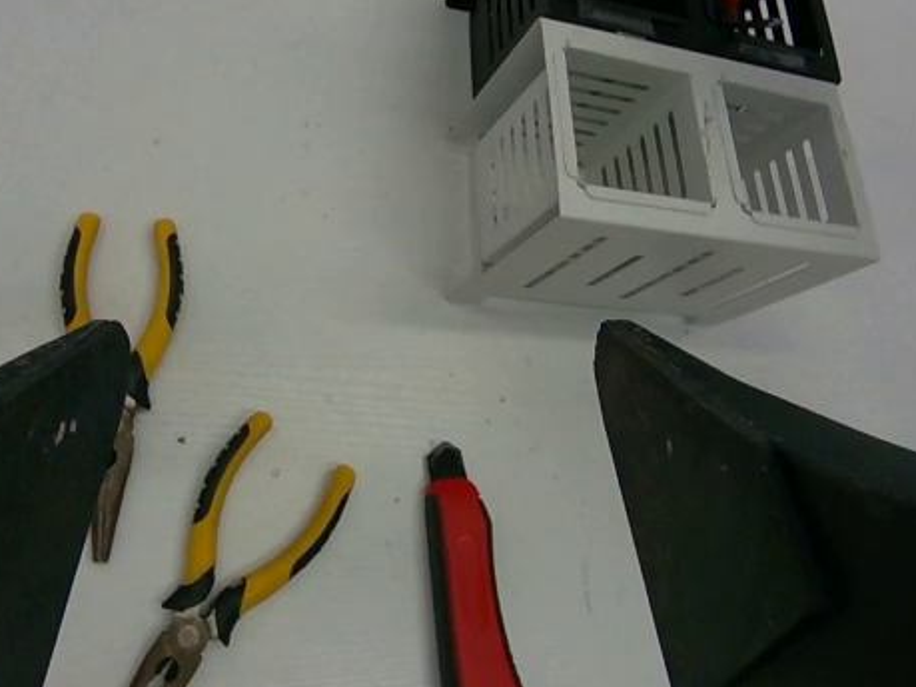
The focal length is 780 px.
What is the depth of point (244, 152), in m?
0.443
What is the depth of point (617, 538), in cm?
43.2
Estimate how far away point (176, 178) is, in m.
0.425
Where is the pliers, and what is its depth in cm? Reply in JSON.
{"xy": [174, 658], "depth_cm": 33.8}
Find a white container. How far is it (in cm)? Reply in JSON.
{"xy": [599, 148], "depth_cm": 45.3}
